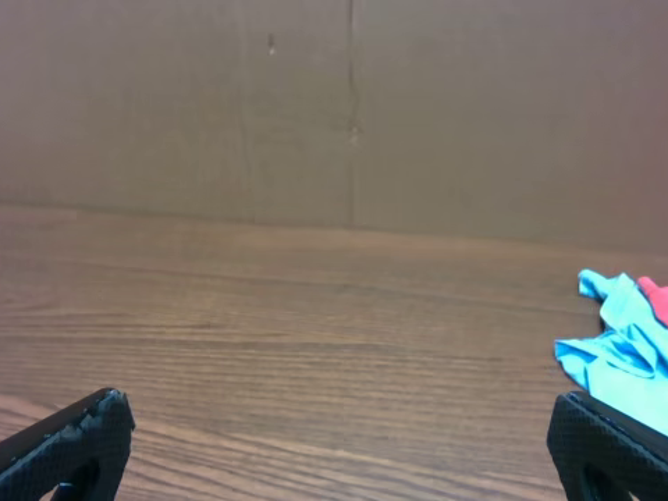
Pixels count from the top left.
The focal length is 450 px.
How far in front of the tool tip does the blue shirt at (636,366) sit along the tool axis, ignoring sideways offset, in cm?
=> 22.1 cm
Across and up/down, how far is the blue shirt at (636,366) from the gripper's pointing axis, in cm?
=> 24.0 cm to the right and 16.7 cm down
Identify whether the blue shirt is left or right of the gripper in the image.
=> right
